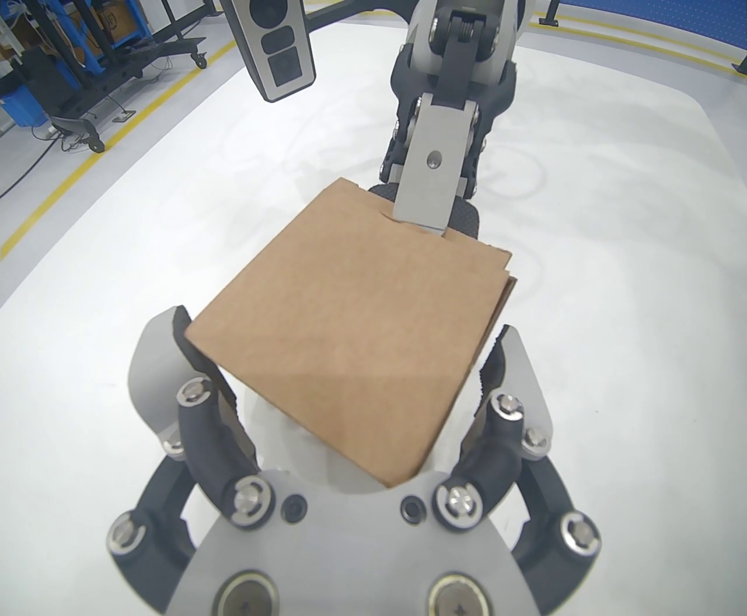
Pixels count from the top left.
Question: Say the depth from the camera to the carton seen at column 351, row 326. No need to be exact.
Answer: 9 centimeters from the camera.

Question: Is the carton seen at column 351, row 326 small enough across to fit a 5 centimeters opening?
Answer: No.

